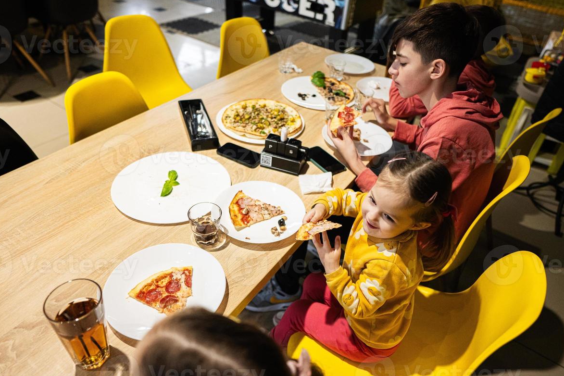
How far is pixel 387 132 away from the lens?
1.84m

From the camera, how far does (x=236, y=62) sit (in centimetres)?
258

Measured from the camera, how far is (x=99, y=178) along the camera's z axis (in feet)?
4.52

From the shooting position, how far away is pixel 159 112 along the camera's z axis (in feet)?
5.85

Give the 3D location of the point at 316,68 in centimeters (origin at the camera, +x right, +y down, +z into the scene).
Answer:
(22, -75, 233)

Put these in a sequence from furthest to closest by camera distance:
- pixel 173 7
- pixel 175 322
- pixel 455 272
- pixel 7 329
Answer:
pixel 173 7 > pixel 455 272 > pixel 7 329 > pixel 175 322

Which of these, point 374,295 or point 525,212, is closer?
point 374,295

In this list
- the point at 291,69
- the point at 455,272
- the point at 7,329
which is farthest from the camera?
the point at 291,69

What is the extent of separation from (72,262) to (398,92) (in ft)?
5.14

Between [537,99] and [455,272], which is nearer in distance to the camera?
[455,272]

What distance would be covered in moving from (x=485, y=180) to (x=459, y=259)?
0.34 meters

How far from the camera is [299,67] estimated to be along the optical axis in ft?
7.69

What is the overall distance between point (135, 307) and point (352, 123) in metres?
1.10

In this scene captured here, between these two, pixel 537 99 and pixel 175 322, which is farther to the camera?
pixel 537 99

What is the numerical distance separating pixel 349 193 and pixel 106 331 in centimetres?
83

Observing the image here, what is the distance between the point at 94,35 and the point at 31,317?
457 centimetres

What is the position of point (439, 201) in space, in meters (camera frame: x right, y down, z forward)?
(0.43, 0.04, 1.04)

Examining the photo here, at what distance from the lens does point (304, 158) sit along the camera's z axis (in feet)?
4.93

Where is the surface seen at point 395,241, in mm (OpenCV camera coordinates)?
(330, 153, 1098)

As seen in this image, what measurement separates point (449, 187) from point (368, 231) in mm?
258

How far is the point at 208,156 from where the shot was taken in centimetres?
153

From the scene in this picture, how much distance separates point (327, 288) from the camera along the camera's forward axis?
1.40 m

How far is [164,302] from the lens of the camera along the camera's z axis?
101cm
